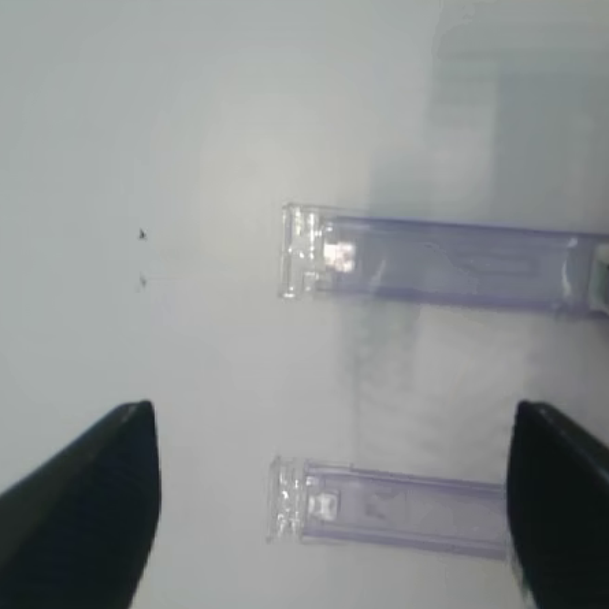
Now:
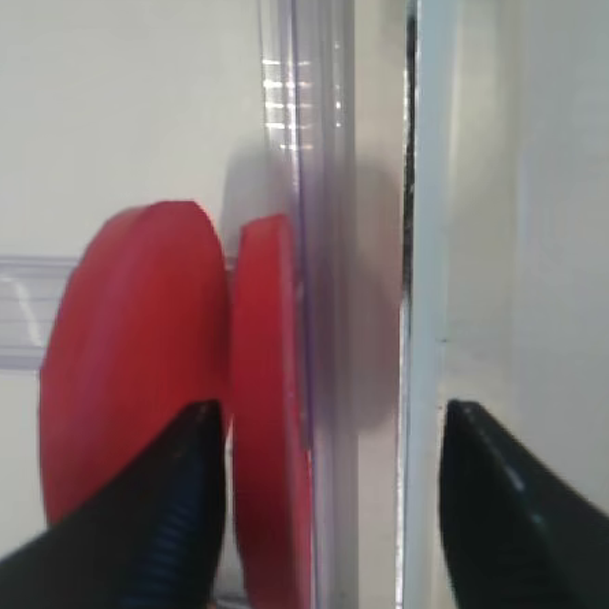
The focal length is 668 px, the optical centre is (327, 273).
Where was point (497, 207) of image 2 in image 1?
out of view
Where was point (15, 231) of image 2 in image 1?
[501, 207]
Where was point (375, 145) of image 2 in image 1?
out of view
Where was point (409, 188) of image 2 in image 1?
out of view
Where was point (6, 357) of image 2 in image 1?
[465, 298]
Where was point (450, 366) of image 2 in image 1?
out of view
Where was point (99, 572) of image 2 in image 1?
on the gripper
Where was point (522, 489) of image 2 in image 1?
on the gripper
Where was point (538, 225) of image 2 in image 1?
out of view
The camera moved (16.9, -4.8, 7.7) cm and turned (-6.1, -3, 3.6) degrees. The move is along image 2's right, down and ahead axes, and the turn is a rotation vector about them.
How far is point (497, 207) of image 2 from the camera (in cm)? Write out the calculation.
Same point in image 1: out of view, so can't triangulate
Depth by eye ≈ 16.5 cm
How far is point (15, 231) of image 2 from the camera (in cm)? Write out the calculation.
Same point in image 1: (501, 207)
Lens distortion: small
Corrected for the turn = (501, 207) rotated by (6.1, 3, -3.6) degrees = (535, 120)
Parallax in x = 535 - 15 = 520 px
Pixels from centre = 535 - 327 = 208 px
Depth = (focal length * move right - pixels from centre * move ahead) / parallax = (668 * 16.9 - 208 * 7.7) / 520 = (11289.2 - 1601.6) / 520 = 9687.6 / 520 = 18.6 cm
